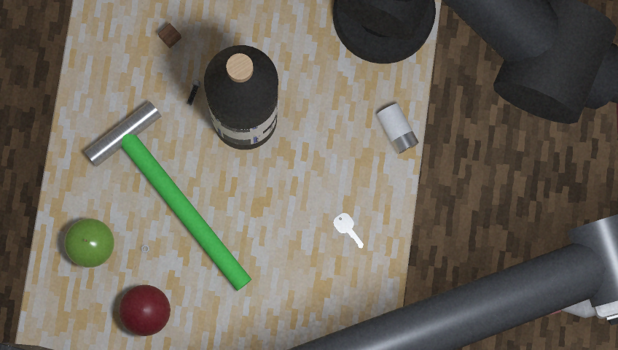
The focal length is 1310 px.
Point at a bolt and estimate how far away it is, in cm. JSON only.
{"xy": [194, 91], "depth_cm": 177.6}
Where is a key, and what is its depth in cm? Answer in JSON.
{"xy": [347, 227], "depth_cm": 176.2}
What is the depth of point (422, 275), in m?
2.669
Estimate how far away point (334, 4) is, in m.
1.776
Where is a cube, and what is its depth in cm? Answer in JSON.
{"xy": [169, 36], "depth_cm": 177.3}
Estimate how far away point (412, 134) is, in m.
1.758
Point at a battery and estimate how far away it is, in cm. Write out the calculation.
Position in the image: (397, 128)
Endpoints: (386, 108), (408, 149)
Span in the image = sqrt((408 - 386)**2 + (149 - 108)**2) = 47 px
Actual span ~ 6.3 cm
Depth = focal length * actual span / span in the image = 1310 * 6.3 / 47 = 175.6 cm
